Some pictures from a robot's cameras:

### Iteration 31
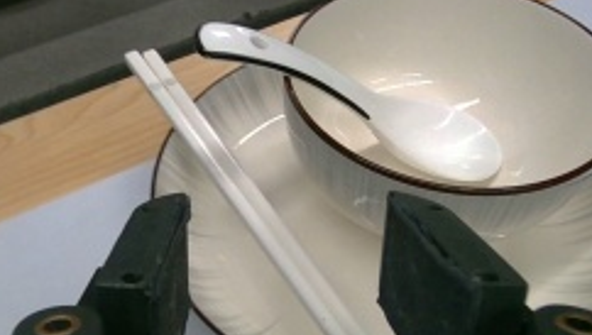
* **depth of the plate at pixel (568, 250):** 20.6 centimetres
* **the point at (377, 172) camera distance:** 15.6 centimetres

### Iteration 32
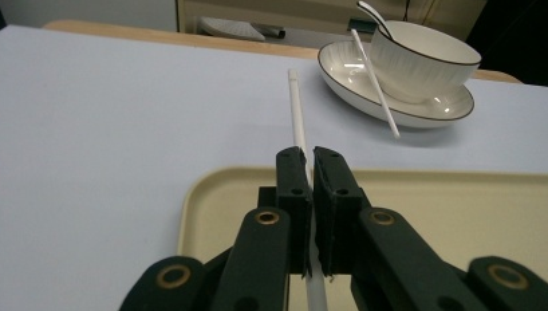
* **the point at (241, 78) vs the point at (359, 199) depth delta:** 24.9 centimetres
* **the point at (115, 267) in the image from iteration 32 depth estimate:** 15.0 centimetres
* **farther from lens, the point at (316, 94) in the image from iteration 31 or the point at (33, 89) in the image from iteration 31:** The point at (33, 89) in the image from iteration 31

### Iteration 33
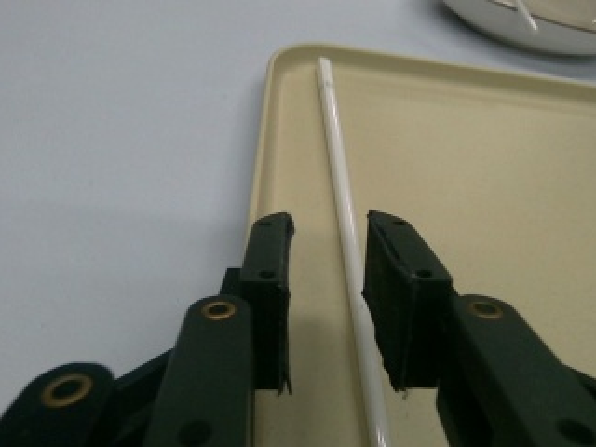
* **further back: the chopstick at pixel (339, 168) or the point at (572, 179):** The point at (572, 179)
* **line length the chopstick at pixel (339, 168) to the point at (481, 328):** 11.0 centimetres

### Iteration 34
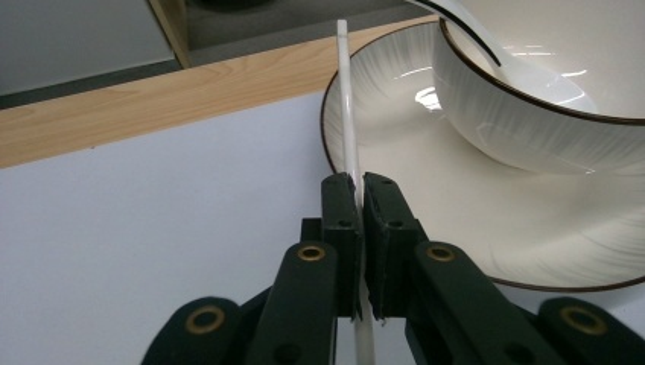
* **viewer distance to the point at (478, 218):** 15.8 centimetres

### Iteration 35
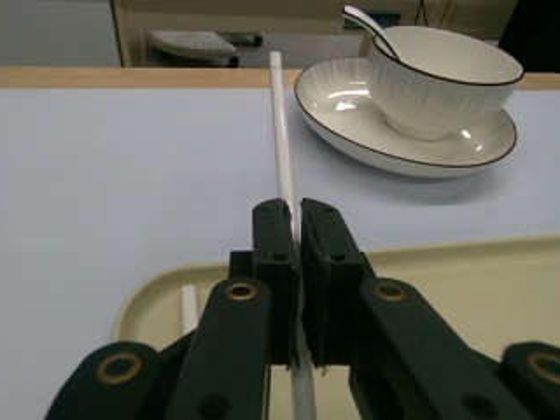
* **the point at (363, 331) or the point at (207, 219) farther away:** The point at (207, 219)
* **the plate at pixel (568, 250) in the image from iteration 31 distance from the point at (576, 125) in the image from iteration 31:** 4.6 centimetres
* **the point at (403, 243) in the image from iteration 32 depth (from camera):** 6.1 centimetres
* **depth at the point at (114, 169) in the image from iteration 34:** 20.2 centimetres
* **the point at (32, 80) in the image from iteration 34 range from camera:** 112.4 centimetres
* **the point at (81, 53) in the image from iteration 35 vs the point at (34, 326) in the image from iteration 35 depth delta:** 104.9 centimetres
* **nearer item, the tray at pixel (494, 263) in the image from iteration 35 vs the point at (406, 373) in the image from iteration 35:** The point at (406, 373) in the image from iteration 35
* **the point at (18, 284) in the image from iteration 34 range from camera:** 16.2 centimetres
